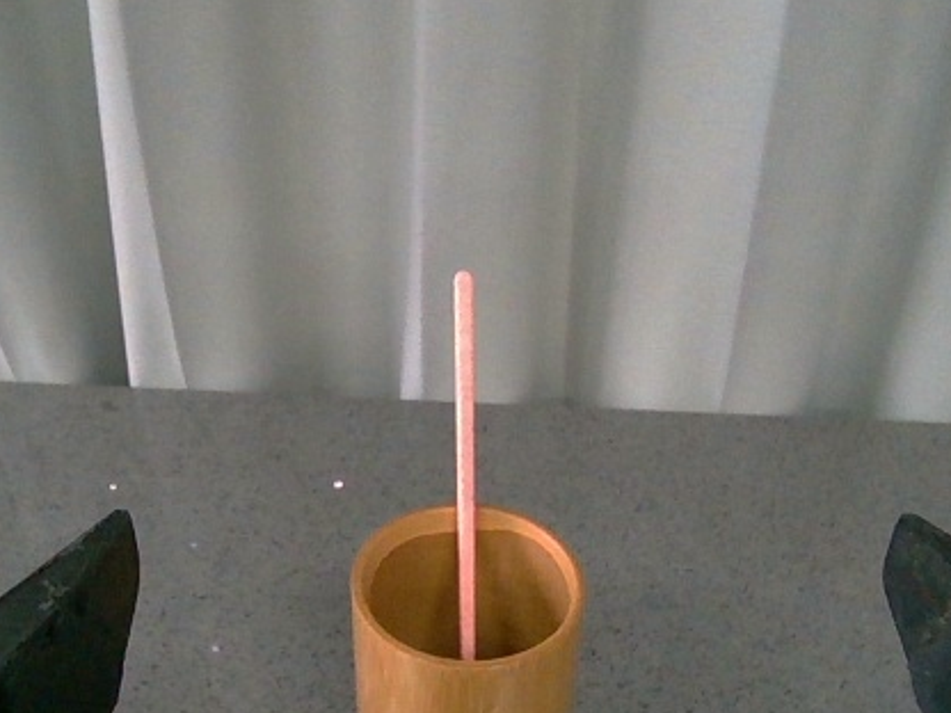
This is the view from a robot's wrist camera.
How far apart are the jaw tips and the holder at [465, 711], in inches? 8.6
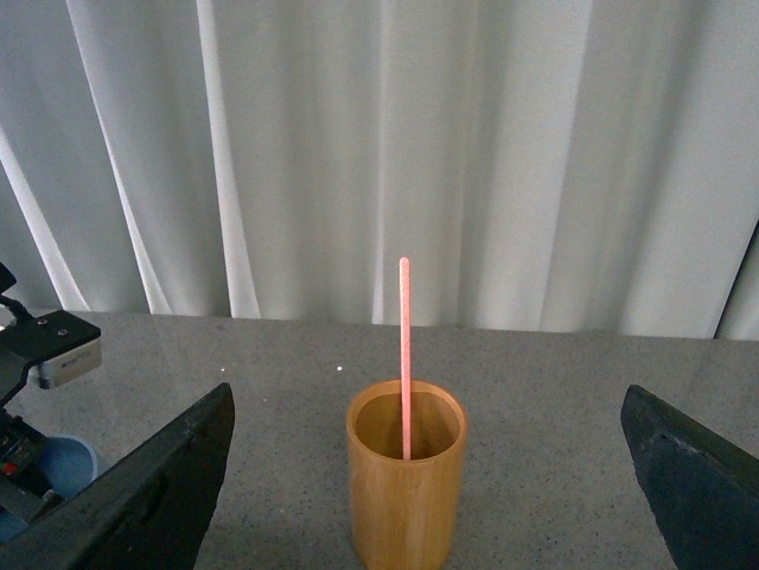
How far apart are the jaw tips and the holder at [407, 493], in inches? 8.8
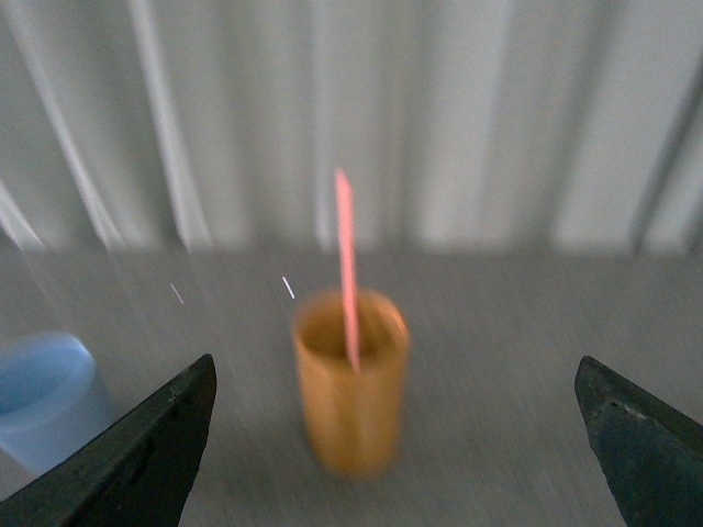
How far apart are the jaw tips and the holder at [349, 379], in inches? 7.6
